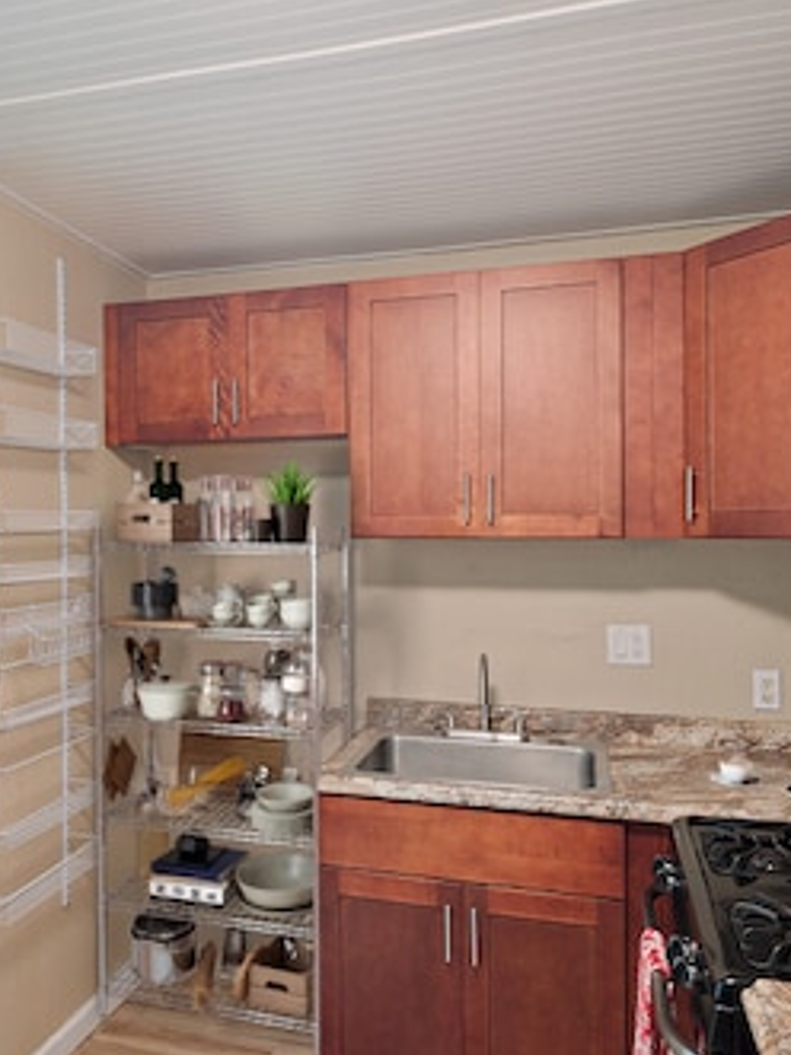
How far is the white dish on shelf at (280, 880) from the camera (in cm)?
280.9
